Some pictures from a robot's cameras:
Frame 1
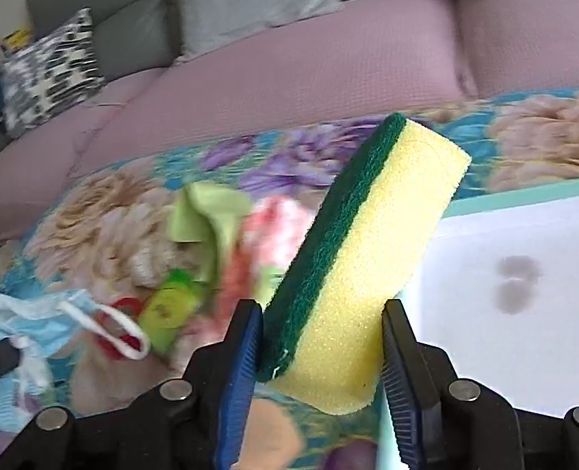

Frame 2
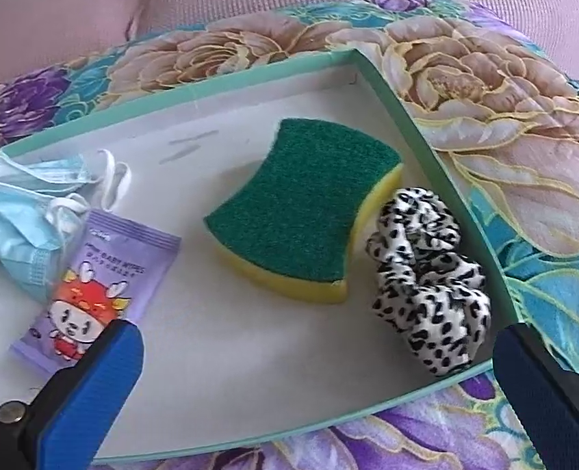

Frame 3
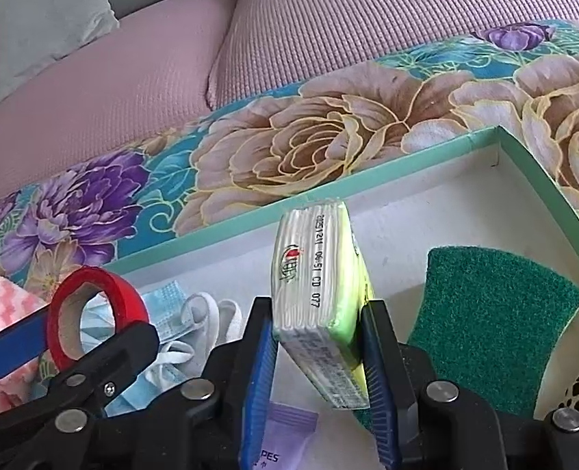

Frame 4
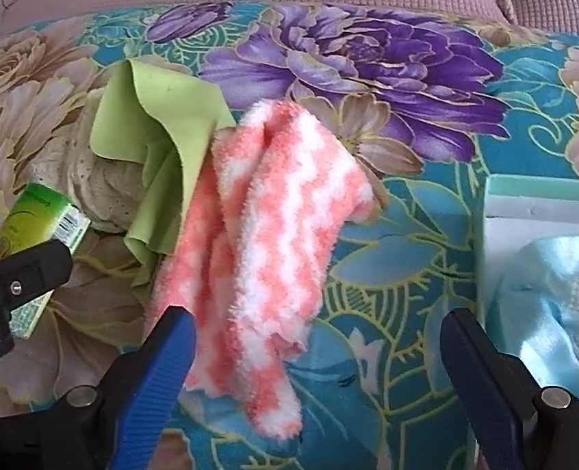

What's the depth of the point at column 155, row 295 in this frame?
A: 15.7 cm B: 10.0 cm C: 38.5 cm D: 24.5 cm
A
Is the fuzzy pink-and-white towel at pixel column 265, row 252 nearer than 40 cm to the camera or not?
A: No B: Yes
B
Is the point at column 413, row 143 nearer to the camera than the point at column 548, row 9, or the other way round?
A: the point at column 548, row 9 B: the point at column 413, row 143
B
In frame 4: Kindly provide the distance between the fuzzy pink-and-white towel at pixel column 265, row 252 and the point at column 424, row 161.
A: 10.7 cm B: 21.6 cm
A
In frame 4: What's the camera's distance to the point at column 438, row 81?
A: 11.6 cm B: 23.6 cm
B
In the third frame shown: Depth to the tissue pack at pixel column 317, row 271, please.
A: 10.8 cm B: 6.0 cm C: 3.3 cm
A
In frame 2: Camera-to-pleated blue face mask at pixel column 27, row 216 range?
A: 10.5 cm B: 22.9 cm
B
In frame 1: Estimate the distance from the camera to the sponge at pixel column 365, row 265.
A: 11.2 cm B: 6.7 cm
A
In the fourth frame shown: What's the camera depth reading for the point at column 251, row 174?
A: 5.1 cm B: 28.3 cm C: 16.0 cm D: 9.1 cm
C
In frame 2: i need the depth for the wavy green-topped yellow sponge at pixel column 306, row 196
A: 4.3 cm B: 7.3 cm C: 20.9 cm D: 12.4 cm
C
